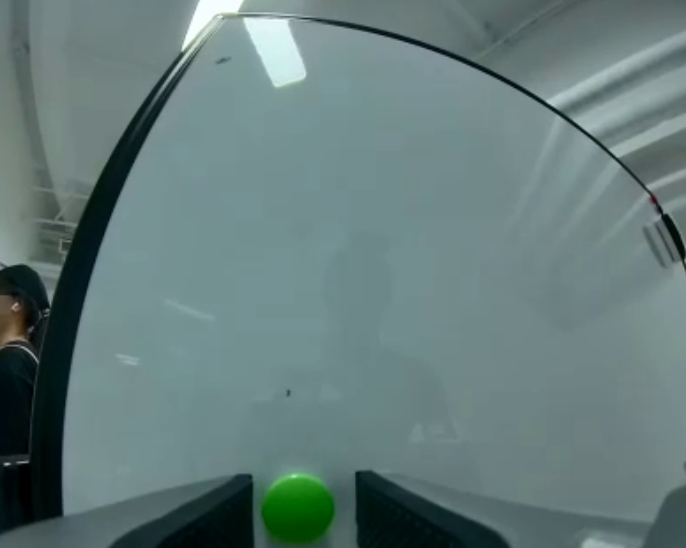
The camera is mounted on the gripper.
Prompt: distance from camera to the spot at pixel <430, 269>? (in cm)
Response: Close to 14.8 cm.

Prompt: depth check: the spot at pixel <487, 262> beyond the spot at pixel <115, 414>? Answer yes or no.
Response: Yes

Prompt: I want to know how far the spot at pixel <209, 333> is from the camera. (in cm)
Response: 11.7 cm, roughly.

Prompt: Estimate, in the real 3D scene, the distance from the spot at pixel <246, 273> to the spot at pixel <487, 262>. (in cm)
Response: My estimate is 13.9 cm.

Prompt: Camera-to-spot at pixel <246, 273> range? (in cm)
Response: Depth: 12.5 cm.

